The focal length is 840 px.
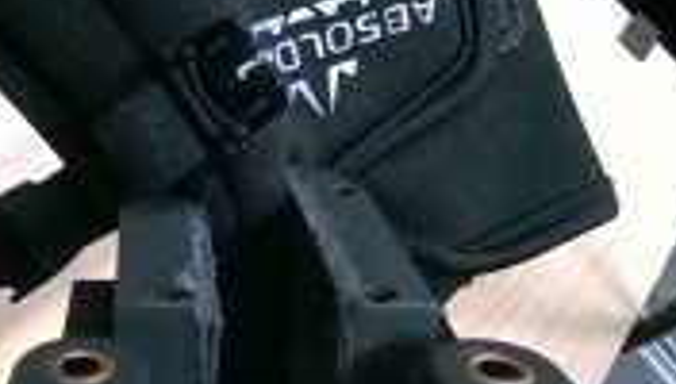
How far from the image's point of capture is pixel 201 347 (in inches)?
2.96

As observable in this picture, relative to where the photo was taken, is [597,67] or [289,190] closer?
[289,190]

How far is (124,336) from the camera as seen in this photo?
73 mm

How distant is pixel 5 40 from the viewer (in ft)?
0.287

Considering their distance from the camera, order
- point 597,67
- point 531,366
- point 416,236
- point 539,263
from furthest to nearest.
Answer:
point 597,67 → point 539,263 → point 416,236 → point 531,366

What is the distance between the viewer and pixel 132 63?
9.2cm

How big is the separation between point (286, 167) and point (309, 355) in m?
0.023

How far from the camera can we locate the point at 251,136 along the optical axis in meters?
0.095

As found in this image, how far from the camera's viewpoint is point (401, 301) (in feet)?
0.253

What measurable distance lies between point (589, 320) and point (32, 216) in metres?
0.346

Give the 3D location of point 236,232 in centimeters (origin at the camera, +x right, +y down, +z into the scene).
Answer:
(-1.2, 0.5, 9.4)

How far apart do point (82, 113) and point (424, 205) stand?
0.052 meters

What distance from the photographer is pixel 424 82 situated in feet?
0.407

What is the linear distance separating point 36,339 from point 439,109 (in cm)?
16.9

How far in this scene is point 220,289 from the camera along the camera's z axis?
0.309 ft

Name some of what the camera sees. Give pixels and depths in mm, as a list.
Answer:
- cuff (255,301): 96 mm

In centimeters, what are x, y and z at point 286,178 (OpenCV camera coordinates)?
(-0.6, -0.2, 9.7)

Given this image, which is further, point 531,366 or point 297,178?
point 297,178
